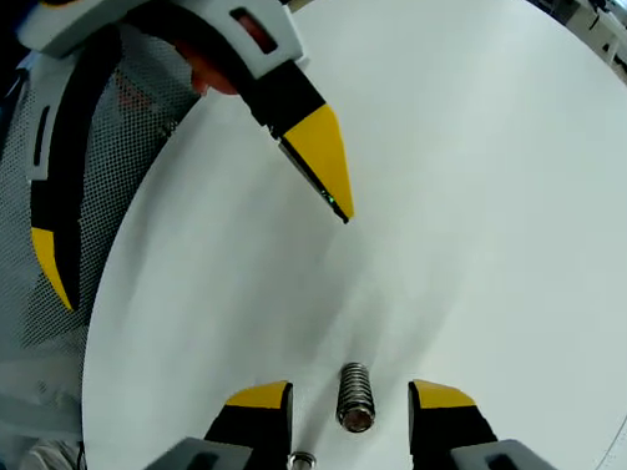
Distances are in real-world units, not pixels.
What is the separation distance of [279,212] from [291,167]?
31 millimetres

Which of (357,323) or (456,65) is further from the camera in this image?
(456,65)

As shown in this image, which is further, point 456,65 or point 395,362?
point 456,65

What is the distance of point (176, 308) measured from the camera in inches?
6.38

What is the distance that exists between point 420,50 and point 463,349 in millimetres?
250

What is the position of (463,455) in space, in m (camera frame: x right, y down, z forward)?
(0.035, 0.054, 0.039)

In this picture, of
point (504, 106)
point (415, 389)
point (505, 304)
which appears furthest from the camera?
point (504, 106)

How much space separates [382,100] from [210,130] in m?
0.134

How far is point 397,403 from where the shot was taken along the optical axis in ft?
0.431

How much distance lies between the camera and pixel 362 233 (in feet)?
0.512

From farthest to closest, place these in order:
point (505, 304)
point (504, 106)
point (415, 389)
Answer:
point (504, 106) > point (505, 304) > point (415, 389)

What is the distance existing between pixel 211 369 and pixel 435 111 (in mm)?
244

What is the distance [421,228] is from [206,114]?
0.191 meters

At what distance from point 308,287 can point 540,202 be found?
0.601 feet

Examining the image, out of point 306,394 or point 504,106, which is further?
point 504,106

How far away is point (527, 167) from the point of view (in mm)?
151

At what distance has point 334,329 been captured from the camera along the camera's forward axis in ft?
0.481

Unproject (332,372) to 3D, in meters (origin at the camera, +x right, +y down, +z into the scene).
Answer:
(0.009, 0.081, 0.141)

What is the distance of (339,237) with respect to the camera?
15.7cm

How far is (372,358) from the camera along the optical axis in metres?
0.140

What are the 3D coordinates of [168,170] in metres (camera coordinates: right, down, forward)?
(-0.118, -0.054, 0.186)

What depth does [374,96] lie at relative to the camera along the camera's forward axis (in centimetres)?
17.6

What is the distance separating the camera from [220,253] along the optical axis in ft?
0.542
